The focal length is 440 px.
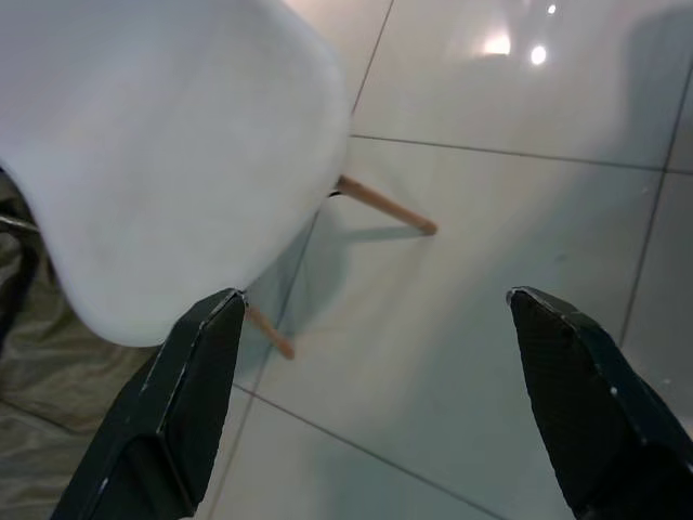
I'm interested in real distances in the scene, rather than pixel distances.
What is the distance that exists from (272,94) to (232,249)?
0.190 metres

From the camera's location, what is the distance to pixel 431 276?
784mm

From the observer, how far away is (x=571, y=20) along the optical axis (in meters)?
0.845

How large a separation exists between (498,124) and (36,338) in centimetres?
84.6

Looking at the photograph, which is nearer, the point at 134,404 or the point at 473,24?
the point at 134,404

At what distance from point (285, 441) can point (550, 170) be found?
2.269ft

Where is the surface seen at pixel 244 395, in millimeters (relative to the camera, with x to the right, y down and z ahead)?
(-213, 274, 870)

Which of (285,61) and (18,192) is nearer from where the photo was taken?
(285,61)

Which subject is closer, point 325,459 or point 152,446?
point 152,446

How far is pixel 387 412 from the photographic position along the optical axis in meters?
0.754

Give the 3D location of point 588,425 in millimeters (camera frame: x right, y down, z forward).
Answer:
(43, 30, 78)

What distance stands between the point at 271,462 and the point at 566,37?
982mm

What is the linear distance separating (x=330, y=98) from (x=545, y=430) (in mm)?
431

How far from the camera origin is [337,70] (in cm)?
47.1

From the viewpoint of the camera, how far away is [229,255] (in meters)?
0.472

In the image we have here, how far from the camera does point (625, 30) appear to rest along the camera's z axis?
806 mm

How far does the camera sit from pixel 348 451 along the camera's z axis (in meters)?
0.763

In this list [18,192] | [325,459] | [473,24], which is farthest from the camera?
[473,24]

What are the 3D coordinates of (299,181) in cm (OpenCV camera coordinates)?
(-5.4, -8.0, 45.7)

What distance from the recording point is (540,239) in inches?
29.56

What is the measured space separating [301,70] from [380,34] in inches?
25.78

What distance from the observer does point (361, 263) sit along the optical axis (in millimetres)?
848

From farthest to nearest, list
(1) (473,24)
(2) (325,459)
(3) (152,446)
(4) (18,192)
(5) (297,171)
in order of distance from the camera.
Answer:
(1) (473,24) → (2) (325,459) → (4) (18,192) → (5) (297,171) → (3) (152,446)
